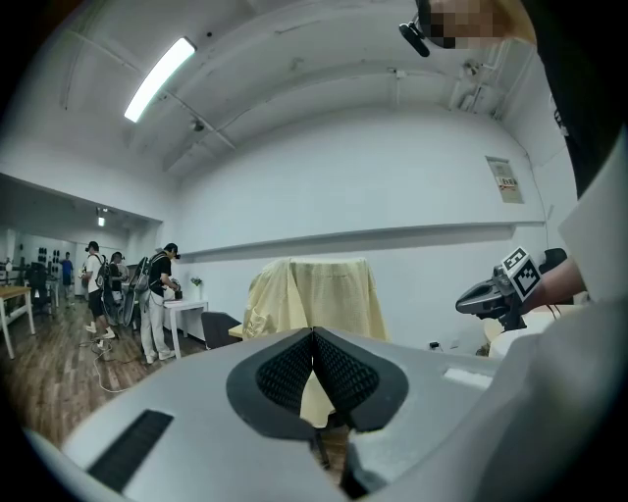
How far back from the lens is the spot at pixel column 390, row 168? 46.5 in
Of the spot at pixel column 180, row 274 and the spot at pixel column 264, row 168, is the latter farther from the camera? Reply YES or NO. NO
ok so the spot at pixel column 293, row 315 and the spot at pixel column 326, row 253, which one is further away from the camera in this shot the spot at pixel column 326, row 253
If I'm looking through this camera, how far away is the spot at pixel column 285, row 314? 14.7 in
